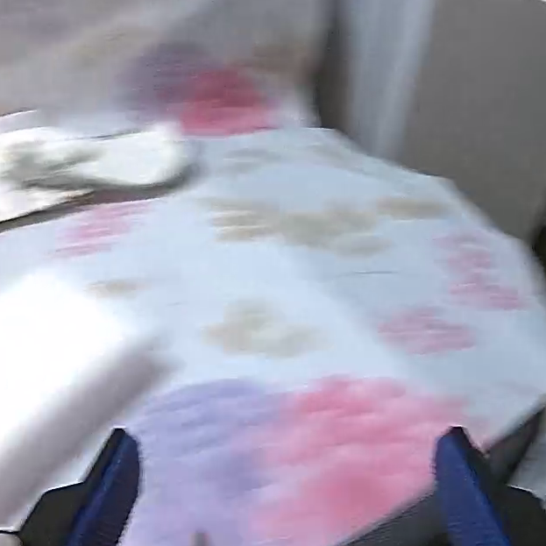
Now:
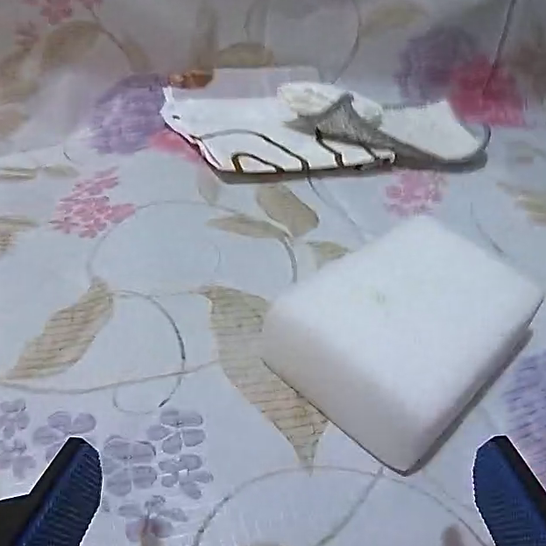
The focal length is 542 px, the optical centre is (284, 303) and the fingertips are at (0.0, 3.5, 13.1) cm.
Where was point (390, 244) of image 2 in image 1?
out of view
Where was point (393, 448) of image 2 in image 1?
out of view
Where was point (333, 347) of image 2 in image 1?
out of view
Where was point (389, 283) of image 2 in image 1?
out of view
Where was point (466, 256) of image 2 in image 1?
[62, 305]
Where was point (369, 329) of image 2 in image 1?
out of view
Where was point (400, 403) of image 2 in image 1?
out of view
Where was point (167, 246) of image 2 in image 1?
out of view
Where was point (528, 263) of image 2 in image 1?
[192, 289]
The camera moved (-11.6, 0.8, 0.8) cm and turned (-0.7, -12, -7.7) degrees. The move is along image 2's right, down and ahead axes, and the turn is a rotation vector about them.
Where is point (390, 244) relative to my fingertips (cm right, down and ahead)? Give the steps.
Match in image 1: out of view, so can't triangulate
Depth ≈ 21.0 cm
Right of the camera = (x - centre x) · depth / focal length = (390 - 284) · 21.0 / 542 = 4.1 cm
Down from the camera = (y - centre y) · depth / focal length = (244 - 303) · 21.0 / 542 = -2.3 cm
From the fingertips = (right, down, depth) - fingertips = (4.1, -2.3, 21.0) - (0.0, 3.5, 13.1) = (4.1, -5.8, 7.9) cm
Between the fingers? no
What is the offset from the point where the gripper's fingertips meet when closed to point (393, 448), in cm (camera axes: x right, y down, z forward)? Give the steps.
Match in image 1: out of view, so can't triangulate
Depth ≈ 16.6 cm
Right of the camera ≈ 3.5 cm
Down from the camera ≈ 4.6 cm
From the fingertips = (right, down, depth) - fingertips = (3.5, 4.6, 16.6) - (0.0, 3.5, 13.1) = (3.5, 1.1, 3.5) cm
Between the fingers? no
